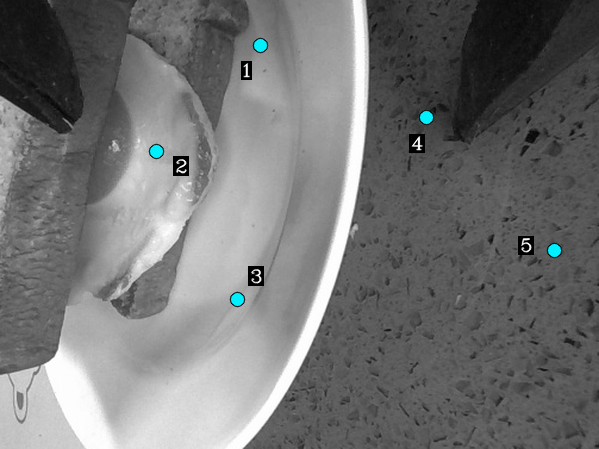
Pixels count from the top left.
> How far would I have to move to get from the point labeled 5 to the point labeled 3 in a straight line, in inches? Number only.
3.3
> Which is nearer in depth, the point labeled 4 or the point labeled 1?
point labeled 4
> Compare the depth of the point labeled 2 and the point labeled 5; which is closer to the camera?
point labeled 5
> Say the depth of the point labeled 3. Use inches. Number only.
5.4
